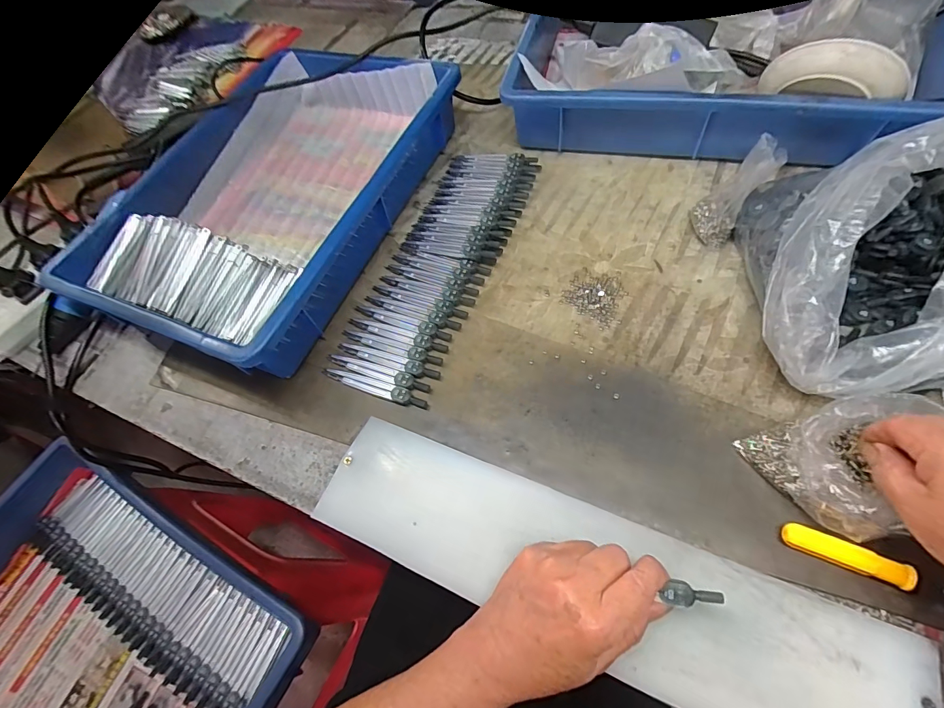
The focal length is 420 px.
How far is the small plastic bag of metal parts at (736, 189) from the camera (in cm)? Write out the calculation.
Endpoints: (783, 148), (697, 238)
True size ~ 11.8 cm
Apparent size = sqrt((783 - 697)**2 + (238 - 148)**2) = 124 px
Distance from the camera = focal length * true size / apparent size = 420 * 11.8 / 124 = 40.0 cm
